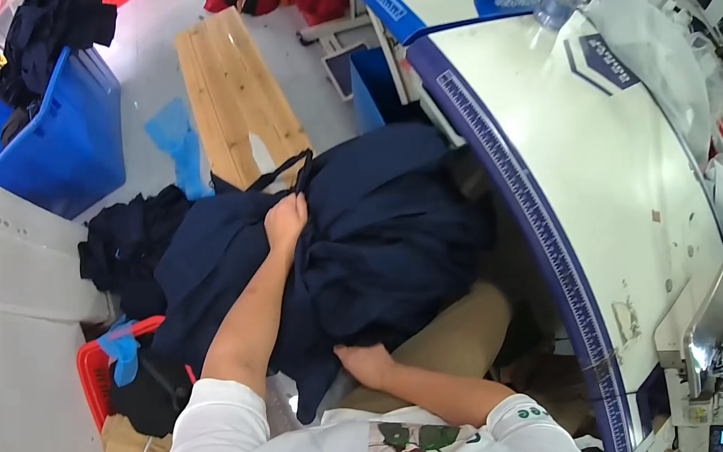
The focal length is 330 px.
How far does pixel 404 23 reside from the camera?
1.612ft

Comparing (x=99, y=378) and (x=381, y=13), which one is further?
(x=99, y=378)

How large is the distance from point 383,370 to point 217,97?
76.0 centimetres

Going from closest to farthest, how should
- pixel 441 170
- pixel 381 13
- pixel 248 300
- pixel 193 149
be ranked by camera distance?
pixel 248 300 → pixel 441 170 → pixel 381 13 → pixel 193 149

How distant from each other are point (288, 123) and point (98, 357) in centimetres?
100.0

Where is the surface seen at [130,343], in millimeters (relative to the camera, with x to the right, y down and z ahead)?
(-652, 344, 708)

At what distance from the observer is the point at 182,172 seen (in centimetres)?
120.2

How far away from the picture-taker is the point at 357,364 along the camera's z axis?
0.47m

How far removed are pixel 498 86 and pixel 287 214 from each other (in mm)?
410

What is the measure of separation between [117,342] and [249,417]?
76.9cm

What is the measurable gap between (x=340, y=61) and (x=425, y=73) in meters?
0.98

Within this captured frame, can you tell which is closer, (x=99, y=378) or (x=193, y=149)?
(x=99, y=378)

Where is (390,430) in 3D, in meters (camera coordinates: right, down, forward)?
(0.033, 0.216, 0.294)

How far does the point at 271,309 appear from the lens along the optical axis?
42.0 centimetres

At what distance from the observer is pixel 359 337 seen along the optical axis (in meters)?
0.48

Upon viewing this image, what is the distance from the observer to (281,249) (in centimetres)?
47.9

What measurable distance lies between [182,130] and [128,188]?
0.36 metres

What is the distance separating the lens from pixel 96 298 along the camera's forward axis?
0.88 metres

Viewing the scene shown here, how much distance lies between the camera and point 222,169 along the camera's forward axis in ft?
2.27

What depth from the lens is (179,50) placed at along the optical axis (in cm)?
82.3

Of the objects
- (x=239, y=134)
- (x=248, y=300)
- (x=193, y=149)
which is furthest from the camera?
(x=193, y=149)

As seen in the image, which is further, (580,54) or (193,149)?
(193,149)

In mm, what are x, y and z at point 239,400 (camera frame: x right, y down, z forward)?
(-117, 174, 270)
